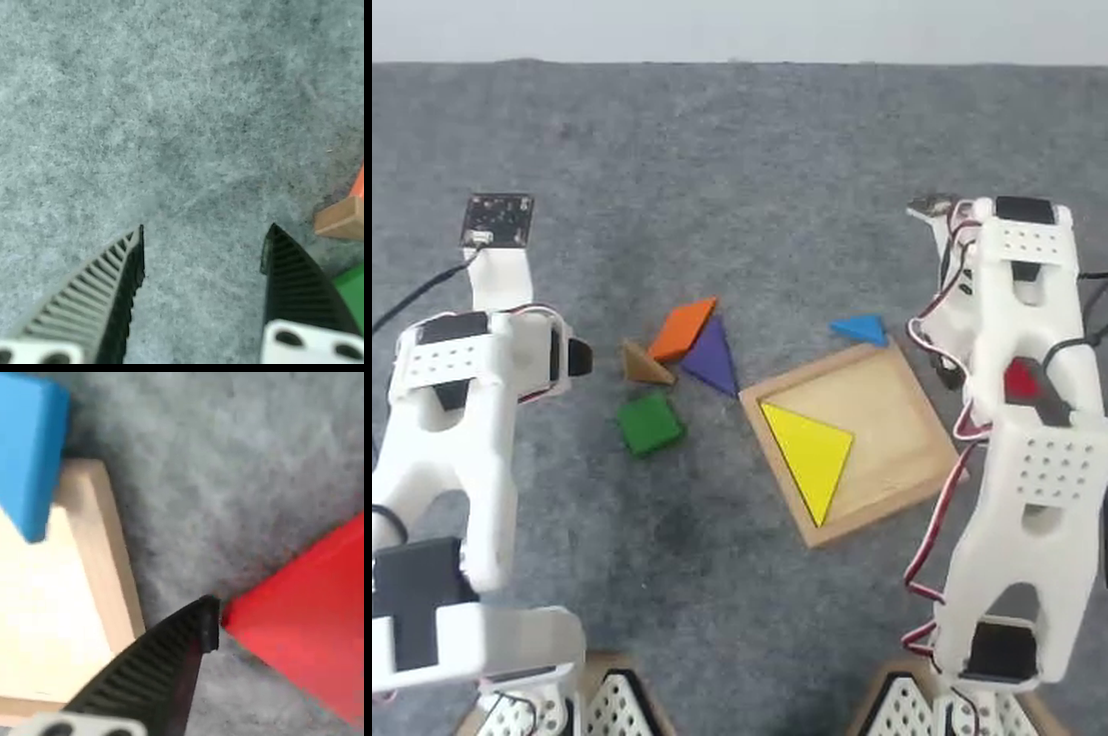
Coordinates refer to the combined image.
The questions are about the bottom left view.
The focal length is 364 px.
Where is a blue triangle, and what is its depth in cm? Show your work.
Pixel: (20, 440)
Edges: (25, 375), (25, 540)
Apparent size = 540 − 375 = 165 px
Physical size ≈ 3.6 cm
Distance = focal length × physical size ÷ apparent size = 364 × 3.6 ÷ 165 = 7.9 cm
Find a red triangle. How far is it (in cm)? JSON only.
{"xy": [335, 604], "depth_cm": 10.4}
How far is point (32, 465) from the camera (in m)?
0.082
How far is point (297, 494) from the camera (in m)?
0.096
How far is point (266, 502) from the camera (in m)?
0.098
